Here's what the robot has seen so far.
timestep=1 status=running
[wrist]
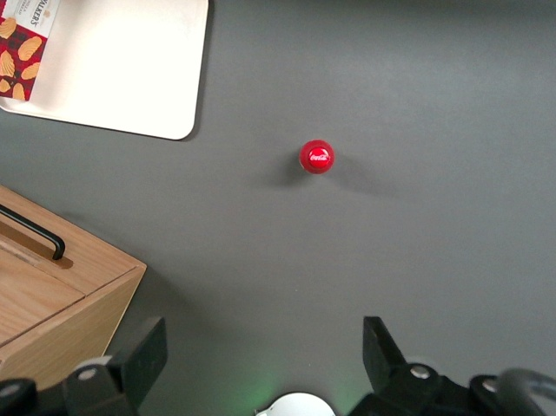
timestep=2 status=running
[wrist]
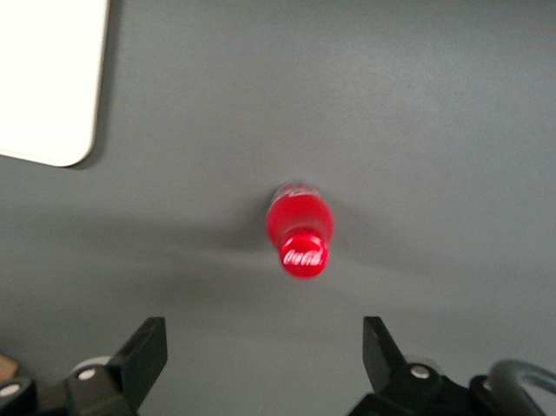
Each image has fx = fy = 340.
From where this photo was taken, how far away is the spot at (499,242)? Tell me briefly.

Around 353 mm.

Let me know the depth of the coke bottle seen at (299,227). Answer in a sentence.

It's 204 mm away.

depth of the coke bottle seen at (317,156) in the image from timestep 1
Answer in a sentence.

The depth is 438 mm.

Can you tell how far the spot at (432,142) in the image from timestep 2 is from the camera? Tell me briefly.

336 mm.

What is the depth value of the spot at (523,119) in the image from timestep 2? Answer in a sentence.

It's roughly 332 mm from the lens.

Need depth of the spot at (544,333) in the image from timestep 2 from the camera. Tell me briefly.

Looks like 370 mm.

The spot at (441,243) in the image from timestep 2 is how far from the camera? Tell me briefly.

Around 354 mm.

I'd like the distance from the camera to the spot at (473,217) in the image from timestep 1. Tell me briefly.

Depth: 590 mm.

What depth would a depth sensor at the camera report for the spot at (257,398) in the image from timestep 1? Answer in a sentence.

The depth is 668 mm.

